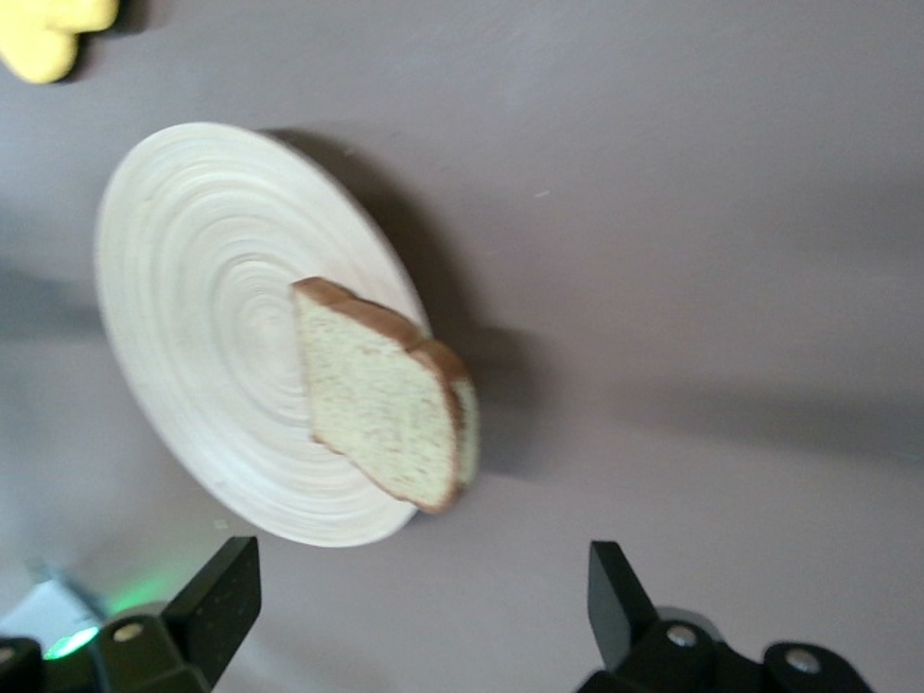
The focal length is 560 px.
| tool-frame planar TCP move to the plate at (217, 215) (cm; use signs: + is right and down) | -14.7, -12.2 |
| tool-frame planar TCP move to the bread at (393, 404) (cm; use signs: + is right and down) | -2.6, -1.5 |
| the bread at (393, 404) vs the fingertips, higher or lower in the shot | higher |
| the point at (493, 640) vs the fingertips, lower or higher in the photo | lower |
